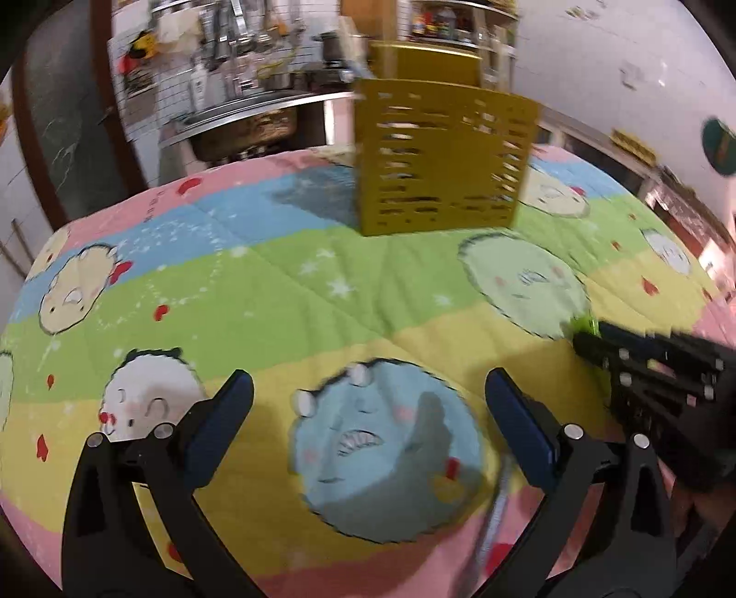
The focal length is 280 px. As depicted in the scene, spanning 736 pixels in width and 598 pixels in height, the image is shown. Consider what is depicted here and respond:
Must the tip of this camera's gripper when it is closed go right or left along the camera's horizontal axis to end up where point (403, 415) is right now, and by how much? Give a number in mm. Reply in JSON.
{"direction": "right", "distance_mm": 19}

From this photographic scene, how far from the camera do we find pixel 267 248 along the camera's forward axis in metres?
0.221

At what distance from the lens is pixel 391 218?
22.8 centimetres

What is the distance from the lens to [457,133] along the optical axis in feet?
0.591

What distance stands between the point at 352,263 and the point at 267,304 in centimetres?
6.9

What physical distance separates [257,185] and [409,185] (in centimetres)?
18.1

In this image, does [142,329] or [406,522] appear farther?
[142,329]

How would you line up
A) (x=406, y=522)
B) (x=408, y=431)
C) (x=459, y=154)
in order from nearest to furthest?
(x=406, y=522), (x=408, y=431), (x=459, y=154)

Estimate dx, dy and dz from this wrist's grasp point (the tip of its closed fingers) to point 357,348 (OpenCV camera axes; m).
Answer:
(-0.006, -0.002, 0.032)

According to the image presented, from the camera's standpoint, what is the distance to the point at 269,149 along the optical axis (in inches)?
40.30

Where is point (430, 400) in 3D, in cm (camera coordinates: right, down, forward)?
(3.3, 5.6, 14.0)

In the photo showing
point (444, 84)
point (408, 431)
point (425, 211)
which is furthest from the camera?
point (425, 211)

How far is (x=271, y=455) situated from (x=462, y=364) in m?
0.115

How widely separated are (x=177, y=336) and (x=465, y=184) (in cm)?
24.8

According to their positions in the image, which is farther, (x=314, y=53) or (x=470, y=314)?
(x=314, y=53)

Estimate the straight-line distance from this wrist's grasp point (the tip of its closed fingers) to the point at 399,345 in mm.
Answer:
39

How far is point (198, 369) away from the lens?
0.487 feet

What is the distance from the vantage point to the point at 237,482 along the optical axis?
0.107 metres

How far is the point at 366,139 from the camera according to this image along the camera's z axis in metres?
0.178

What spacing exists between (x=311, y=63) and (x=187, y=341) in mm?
1594

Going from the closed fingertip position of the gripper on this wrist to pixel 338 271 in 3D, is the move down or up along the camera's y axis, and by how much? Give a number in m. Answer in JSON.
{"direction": "up", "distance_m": 0.051}

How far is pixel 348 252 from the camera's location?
0.715 ft

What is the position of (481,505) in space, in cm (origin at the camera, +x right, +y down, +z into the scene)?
(5.4, 10.1, 10.0)

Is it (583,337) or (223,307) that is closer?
(583,337)

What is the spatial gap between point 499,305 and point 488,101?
15.1 cm

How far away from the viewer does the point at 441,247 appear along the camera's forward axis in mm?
222

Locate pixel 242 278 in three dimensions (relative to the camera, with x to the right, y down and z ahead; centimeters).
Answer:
(-9.4, -1.1, 19.9)
